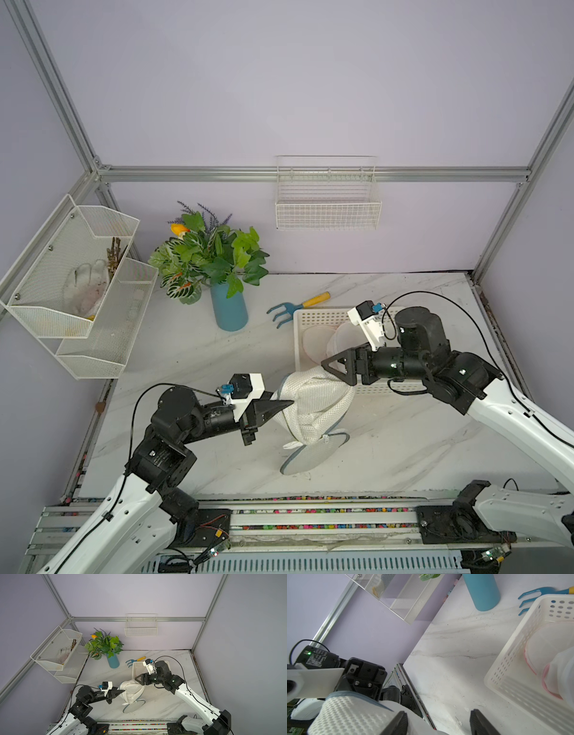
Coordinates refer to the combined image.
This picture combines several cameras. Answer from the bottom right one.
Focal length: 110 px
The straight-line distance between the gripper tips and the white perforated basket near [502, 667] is 25.2 cm.
